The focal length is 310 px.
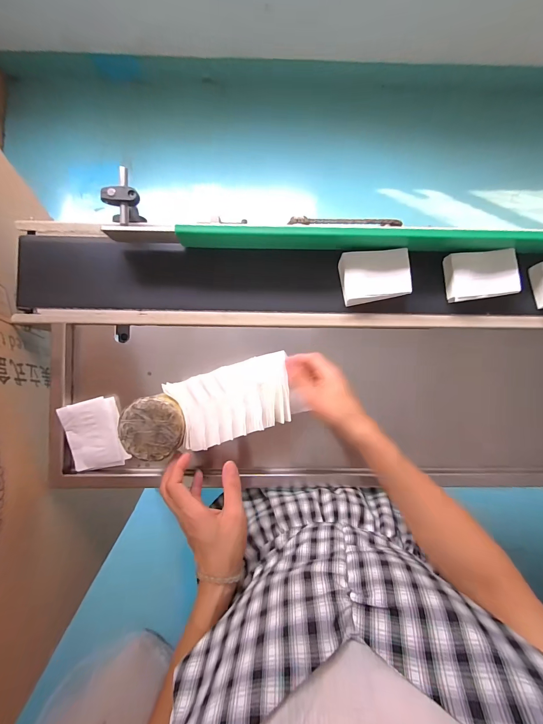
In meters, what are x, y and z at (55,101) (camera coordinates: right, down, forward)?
(-0.974, -1.176, 1.418)

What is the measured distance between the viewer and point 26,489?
432 mm

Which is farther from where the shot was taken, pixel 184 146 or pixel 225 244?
pixel 184 146

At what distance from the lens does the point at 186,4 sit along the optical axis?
4.767ft

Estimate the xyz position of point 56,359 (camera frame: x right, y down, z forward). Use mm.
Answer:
(-321, -3, 470)

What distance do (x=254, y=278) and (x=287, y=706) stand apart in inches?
21.08

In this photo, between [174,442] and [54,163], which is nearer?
[174,442]

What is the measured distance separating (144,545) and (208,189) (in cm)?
182.6

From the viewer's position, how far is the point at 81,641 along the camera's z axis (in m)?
1.169

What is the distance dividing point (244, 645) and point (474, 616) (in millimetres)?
169

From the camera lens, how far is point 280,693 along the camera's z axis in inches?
7.92

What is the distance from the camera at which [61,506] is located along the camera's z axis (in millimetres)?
504

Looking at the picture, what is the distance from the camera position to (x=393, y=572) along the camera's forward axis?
264 mm

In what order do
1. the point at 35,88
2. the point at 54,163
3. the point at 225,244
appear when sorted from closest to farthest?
the point at 225,244, the point at 35,88, the point at 54,163

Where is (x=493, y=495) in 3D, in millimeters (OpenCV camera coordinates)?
(1162, 698, 1643)

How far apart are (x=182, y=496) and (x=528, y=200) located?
6.659ft

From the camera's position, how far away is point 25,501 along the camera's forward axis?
1.397ft

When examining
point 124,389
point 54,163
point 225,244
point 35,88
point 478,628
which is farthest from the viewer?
point 54,163

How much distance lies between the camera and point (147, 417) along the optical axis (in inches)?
15.89

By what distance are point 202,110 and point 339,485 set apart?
6.034ft

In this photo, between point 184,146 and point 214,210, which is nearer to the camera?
point 184,146

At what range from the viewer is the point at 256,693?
0.202 m

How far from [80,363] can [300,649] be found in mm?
479
